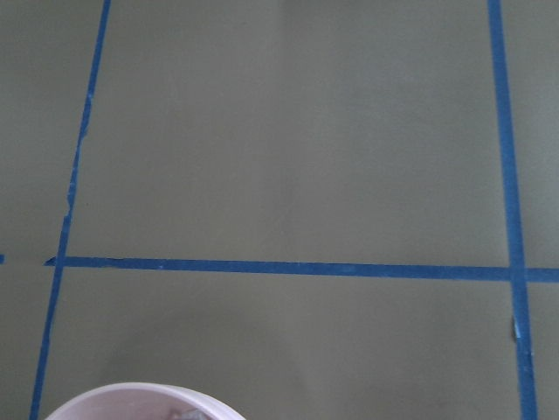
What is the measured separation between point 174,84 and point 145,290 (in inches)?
8.08

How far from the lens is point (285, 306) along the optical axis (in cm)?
33.0

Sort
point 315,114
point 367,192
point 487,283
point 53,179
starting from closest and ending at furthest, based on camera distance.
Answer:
point 487,283, point 367,192, point 315,114, point 53,179

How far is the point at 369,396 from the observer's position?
298 millimetres

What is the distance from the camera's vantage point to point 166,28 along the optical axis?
1.413 feet

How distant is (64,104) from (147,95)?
0.104 m

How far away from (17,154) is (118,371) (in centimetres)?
26.7

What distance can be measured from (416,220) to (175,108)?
253mm

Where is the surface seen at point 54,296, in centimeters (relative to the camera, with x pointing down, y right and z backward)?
(8.4, -21.8, -38.9)

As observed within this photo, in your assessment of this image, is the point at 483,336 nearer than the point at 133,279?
Yes

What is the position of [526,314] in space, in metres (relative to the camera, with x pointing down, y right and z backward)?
(0.075, 0.174, -0.285)

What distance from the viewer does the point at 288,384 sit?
1.033 ft

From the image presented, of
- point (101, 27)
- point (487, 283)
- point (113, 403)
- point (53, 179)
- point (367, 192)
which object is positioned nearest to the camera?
point (113, 403)

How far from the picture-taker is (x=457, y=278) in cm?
30.2

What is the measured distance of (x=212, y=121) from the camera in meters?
0.389

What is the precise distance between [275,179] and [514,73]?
213 mm

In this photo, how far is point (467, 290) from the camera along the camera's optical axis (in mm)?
298

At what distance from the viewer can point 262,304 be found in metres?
0.335

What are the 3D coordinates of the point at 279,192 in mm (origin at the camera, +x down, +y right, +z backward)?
(-15, -1, -354)

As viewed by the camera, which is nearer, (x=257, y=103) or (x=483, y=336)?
(x=483, y=336)

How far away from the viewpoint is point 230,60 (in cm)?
40.0

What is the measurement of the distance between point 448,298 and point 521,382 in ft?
0.232

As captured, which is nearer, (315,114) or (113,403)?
(113,403)
